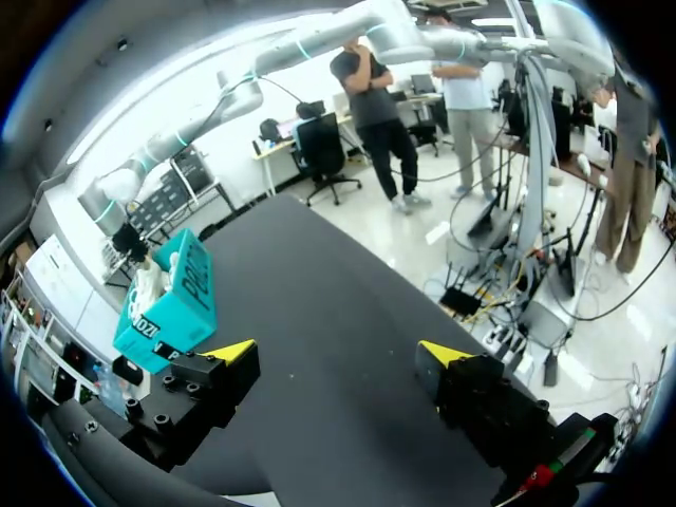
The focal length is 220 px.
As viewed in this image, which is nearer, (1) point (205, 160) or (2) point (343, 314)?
(2) point (343, 314)

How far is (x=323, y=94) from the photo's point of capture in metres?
2.73

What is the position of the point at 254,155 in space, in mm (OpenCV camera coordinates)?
(-1124, -1377, 2597)

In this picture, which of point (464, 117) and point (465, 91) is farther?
point (464, 117)

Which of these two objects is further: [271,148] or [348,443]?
[271,148]

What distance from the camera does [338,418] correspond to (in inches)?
10.24

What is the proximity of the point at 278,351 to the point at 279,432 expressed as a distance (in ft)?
0.51

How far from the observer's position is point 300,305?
445 millimetres

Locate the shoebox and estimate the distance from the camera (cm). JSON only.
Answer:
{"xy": [173, 300], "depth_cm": 37.0}

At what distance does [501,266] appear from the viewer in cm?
99.7

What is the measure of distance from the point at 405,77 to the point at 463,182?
3.01 m

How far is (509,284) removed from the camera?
86.0cm

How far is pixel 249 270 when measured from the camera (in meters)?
0.60

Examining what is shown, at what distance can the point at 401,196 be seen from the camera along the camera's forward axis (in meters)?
1.92

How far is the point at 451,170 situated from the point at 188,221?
3.60 m

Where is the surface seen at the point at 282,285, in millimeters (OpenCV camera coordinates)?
(-131, 62, 510)

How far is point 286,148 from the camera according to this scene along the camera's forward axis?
115.18 inches

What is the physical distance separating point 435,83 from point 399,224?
12.814 feet
